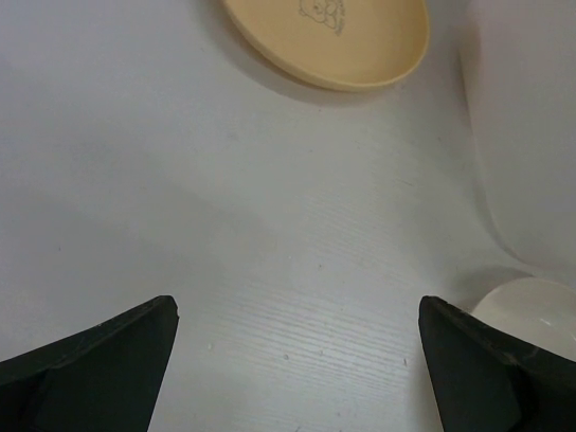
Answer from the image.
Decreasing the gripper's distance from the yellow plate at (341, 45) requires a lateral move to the right.
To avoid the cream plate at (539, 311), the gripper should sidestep left.
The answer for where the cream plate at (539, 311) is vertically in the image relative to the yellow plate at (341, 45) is down.
